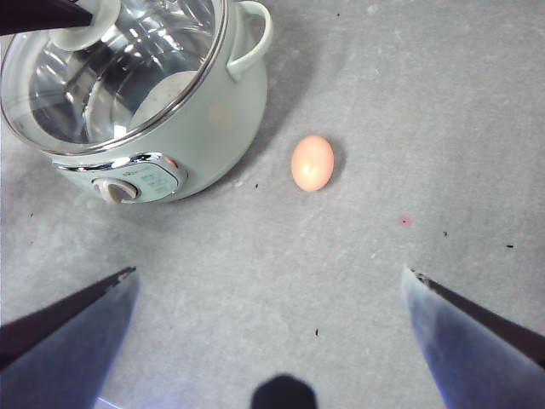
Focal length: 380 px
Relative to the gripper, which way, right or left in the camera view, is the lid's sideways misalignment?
left

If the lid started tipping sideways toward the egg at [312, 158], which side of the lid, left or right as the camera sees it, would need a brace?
right

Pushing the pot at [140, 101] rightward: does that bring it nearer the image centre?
yes

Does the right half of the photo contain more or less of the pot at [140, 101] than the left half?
less

